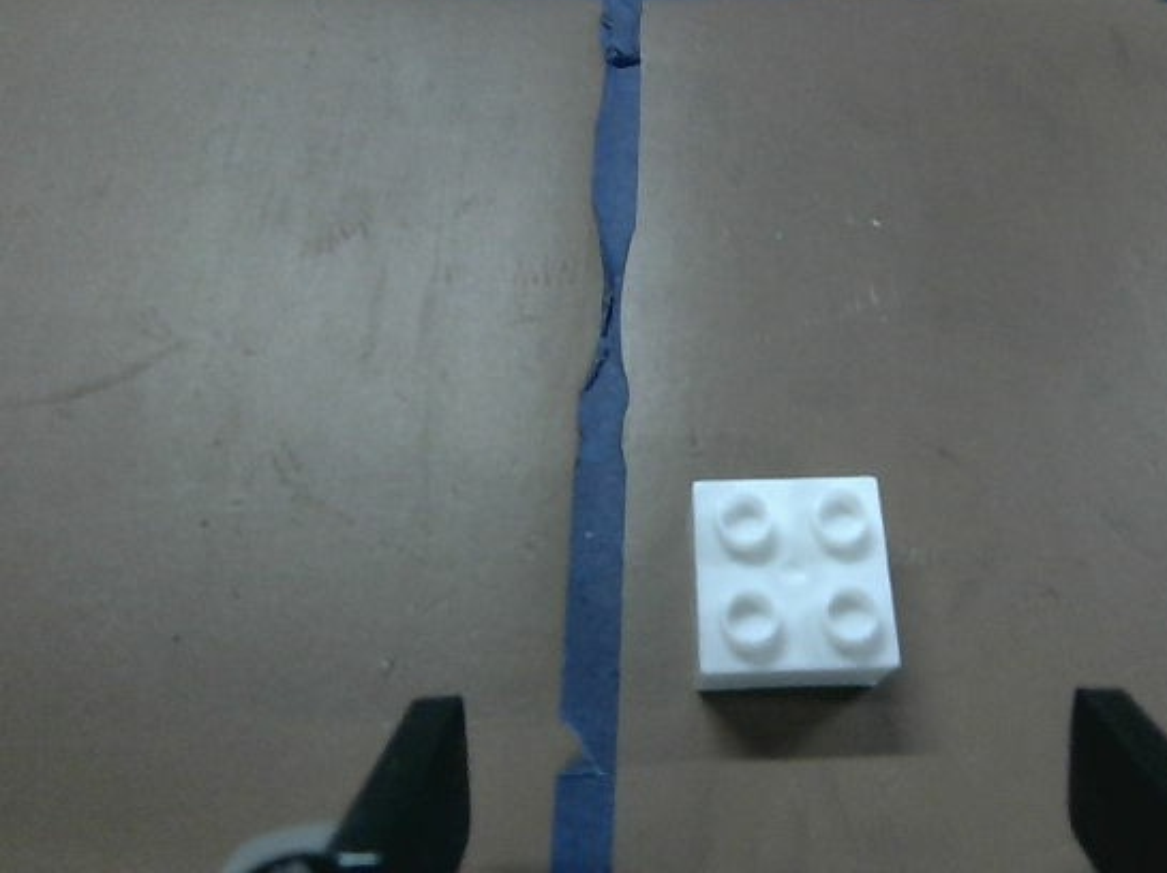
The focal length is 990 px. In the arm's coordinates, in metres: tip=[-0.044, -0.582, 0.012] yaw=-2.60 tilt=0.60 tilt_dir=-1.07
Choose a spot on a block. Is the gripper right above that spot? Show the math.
Block: at (793, 568)
Spot straight below the gripper: (760, 735)
Gap right in the picture ≈ 0.004 m
Gap up in the picture ≈ 0.022 m
Picture right, in the arm's axes = (cos(yaw), sin(yaw)) = (cos(-2.60), sin(-2.60)) = (-0.857, -0.516)
Picture up, in the arm's axes = (-sin(yaw), cos(yaw)) = (0.516, -0.857)
Move = gap right × picture right + gap up × picture up = 0.004 × (-0.857, -0.516) + 0.022 × (0.516, -0.857) = (0.008, -0.021) m
Goal = tip + move = (-0.044, -0.582) + (0.008, -0.021) = (-0.036, -0.603) m
Distance to move = √(0.008² + (-0.021)²) = 0.022 m
Lined up (within 0.02 m)? 0.022 ≥ 0.02, so no
